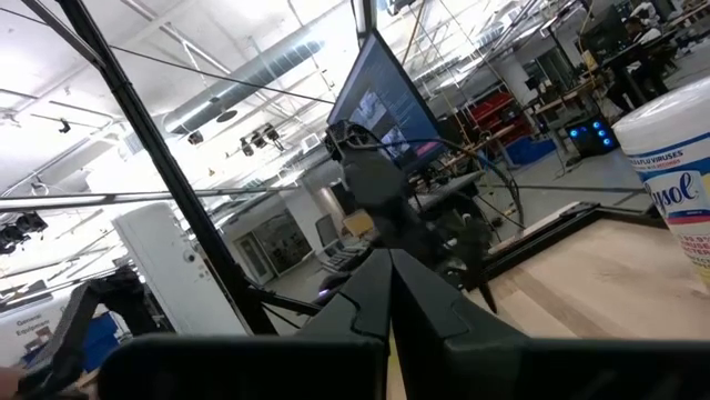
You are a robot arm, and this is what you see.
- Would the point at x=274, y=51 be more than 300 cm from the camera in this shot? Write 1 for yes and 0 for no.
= 1
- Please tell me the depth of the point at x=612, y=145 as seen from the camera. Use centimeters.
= 482.0
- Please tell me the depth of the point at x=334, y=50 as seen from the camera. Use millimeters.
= 4036
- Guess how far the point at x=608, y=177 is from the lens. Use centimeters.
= 386.5
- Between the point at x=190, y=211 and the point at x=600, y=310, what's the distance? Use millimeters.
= 758
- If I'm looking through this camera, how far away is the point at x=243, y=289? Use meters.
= 0.789
